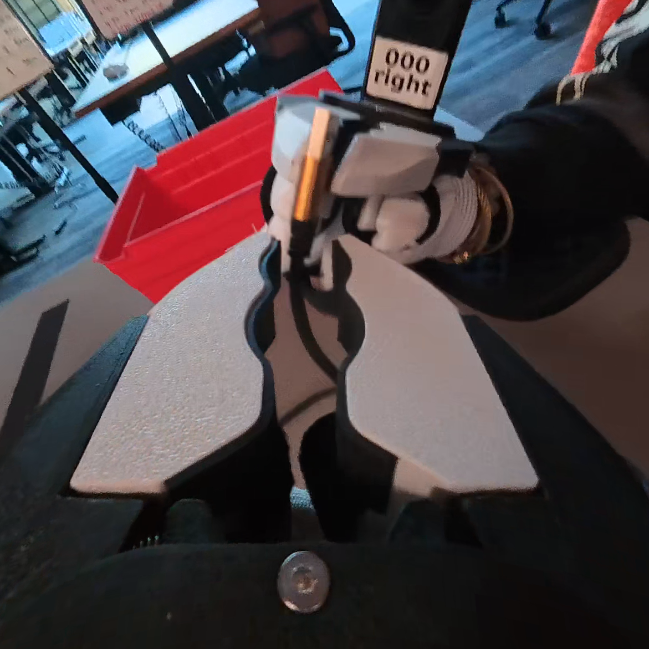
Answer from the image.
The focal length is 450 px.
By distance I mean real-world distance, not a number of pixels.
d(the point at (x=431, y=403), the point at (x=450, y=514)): 1.7 cm
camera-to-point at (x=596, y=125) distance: 31.9 cm
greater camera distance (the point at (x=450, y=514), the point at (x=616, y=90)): the point at (x=616, y=90)
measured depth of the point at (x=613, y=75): 34.0 cm
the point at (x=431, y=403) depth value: 7.8 cm
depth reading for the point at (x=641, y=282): 29.7 cm
